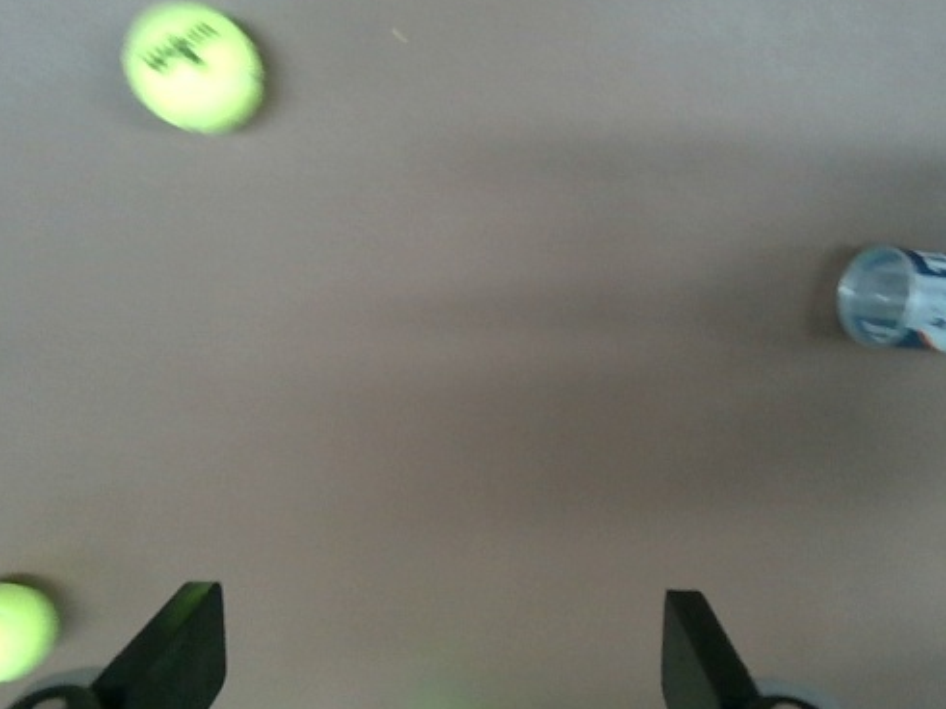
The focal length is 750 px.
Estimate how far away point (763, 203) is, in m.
0.554
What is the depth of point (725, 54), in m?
0.512
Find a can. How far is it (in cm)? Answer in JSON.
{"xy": [929, 301], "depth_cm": 53.0}
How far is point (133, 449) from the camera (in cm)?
53.2
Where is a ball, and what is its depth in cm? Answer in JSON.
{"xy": [191, 66], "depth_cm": 40.0}
